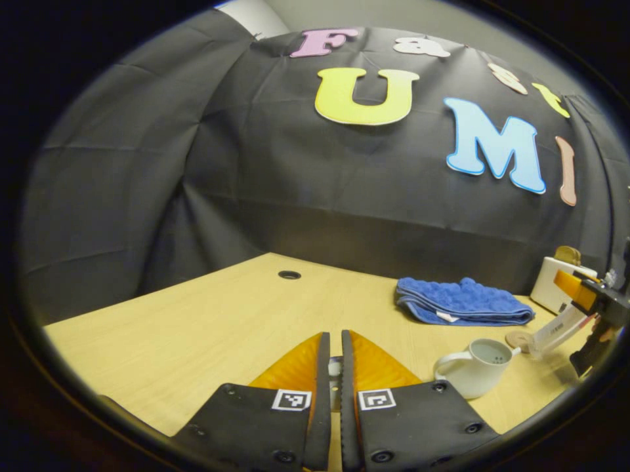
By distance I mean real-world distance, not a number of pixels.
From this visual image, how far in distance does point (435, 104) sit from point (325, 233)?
0.626 metres

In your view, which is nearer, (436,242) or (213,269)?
(436,242)

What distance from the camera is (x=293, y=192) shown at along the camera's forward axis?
0.643 meters

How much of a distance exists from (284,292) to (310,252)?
0.875 feet

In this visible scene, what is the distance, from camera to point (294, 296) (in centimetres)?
41.6

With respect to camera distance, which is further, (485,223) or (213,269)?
(213,269)

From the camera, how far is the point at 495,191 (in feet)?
1.466

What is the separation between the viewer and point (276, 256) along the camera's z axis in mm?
721

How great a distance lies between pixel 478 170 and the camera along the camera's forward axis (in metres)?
0.460

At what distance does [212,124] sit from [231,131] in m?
0.134

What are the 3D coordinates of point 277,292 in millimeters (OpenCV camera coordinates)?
(-81, 135, 424)

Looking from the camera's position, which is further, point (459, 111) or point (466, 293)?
point (459, 111)

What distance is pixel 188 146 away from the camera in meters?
0.699

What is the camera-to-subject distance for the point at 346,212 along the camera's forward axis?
60.3 centimetres

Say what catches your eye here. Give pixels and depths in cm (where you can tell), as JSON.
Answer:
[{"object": "coaster", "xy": [518, 338]}, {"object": "bottle", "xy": [560, 330]}, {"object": "table", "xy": [209, 314], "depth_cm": 28.4}, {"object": "teapot", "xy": [474, 372], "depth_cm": 12.3}]

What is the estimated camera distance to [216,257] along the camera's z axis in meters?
0.756

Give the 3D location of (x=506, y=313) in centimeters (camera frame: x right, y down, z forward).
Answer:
(40.2, 18.5, 27.5)

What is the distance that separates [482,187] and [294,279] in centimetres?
62.3
